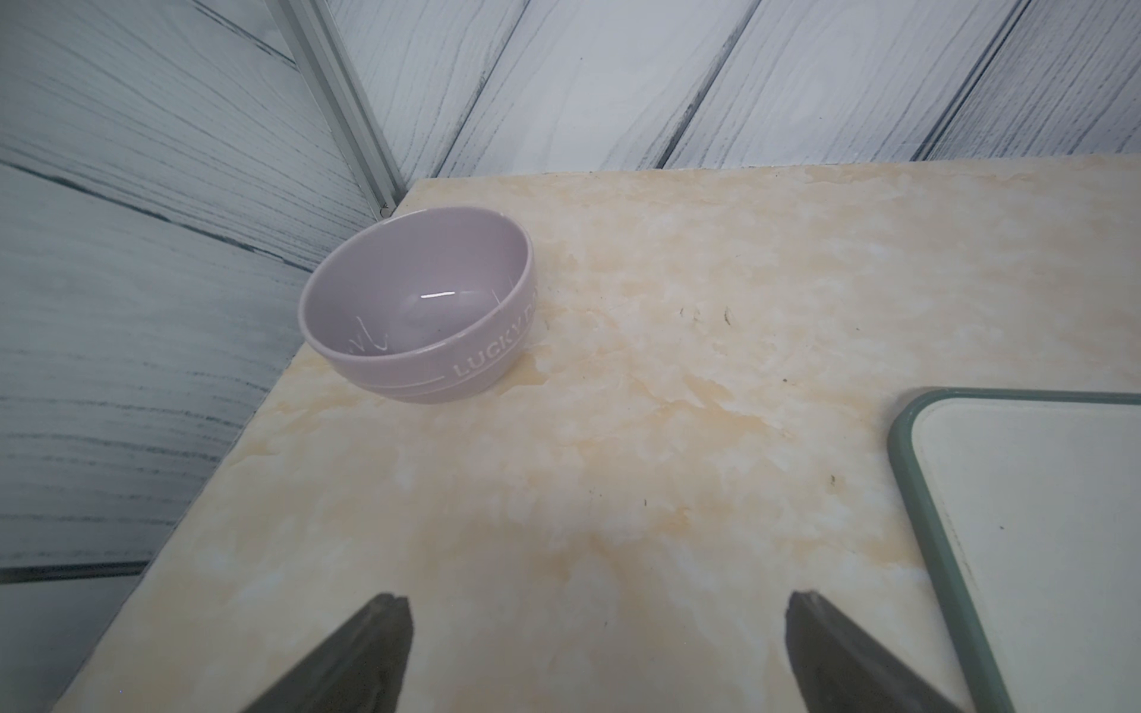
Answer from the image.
**Question:** Planning a pinch grasp on the purple bowl: how wide is it?
**Answer:** To grasp the purple bowl, the gripper must open about 10.5 cm.

**Question:** What's the range from the camera to the purple bowl?
**Answer:** Relative to the camera, the purple bowl sits at a depth of 24.5 cm.

**Question:** From this vantage point, how far off is the cutting board?
**Answer:** The scene depth at the cutting board is 17.5 cm.

**Question:** Could you work out the distance between the cutting board located at <1016, 466> and the purple bowl located at <418, 300>?
**Answer:** The distance separating the cutting board located at <1016, 466> and the purple bowl located at <418, 300> is roughly 31.0 cm.

